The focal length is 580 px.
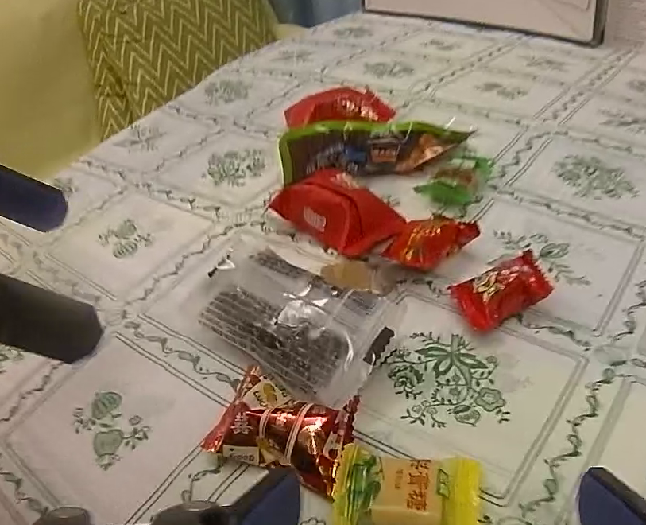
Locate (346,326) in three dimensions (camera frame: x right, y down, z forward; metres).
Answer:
(0.008, 0.022, 0.209)

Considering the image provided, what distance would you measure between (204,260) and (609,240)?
20.0 cm

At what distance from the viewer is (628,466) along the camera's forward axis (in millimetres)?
167

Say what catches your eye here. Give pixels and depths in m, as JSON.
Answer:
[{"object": "dark red candy", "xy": [280, 430], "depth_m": 0.188}, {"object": "yellow candy", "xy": [409, 498], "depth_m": 0.163}]

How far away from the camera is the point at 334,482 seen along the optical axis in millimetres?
178

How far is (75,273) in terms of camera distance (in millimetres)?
307

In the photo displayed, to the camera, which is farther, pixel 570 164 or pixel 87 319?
pixel 570 164

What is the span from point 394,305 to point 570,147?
0.666ft

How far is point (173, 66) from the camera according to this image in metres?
1.164

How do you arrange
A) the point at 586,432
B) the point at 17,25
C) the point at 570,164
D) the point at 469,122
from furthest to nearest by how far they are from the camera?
the point at 17,25, the point at 469,122, the point at 570,164, the point at 586,432

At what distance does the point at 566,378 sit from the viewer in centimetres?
20.3

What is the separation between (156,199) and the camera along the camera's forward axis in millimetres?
356

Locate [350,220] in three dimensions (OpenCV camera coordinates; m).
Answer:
(0.012, -0.019, 0.273)

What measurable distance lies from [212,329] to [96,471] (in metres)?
0.074

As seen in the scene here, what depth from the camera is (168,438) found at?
0.209 meters

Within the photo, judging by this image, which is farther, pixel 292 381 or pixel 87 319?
pixel 292 381

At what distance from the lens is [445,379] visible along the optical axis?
0.213 metres

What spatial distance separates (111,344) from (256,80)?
30.8cm
